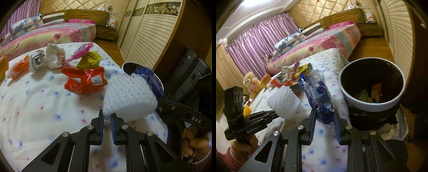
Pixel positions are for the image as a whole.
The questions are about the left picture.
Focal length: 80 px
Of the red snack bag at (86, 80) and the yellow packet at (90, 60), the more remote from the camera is the yellow packet.
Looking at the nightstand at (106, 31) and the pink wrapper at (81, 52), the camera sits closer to the pink wrapper.
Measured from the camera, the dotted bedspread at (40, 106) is 11.6 cm away.
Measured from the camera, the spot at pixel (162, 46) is 47.4 cm away.
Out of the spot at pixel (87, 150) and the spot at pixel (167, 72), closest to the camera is the spot at pixel (87, 150).
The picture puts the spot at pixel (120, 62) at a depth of 132.1 cm.
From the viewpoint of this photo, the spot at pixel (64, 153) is 4.2 cm away.
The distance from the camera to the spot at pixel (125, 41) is 145.7 cm.
